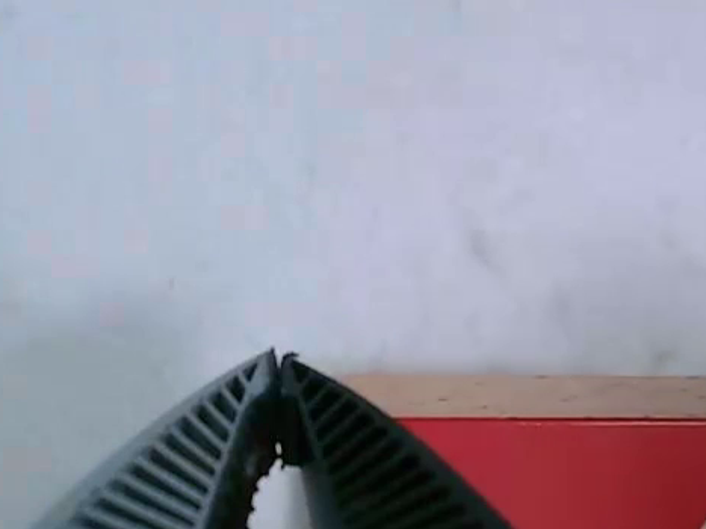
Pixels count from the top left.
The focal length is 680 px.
| the spot at pixel (62, 200) observed depth | 0.164 metres |
| the spot at pixel (505, 82) observed depth | 0.188 metres |
| the spot at pixel (407, 451) observed depth | 0.100 metres |
| the spot at pixel (109, 343) observed depth | 0.156 metres |
| the spot at pixel (353, 82) observed depth | 0.182 metres |
| the spot at pixel (634, 195) observed depth | 0.184 metres |
| the spot at pixel (79, 218) z-depth | 0.163 metres |
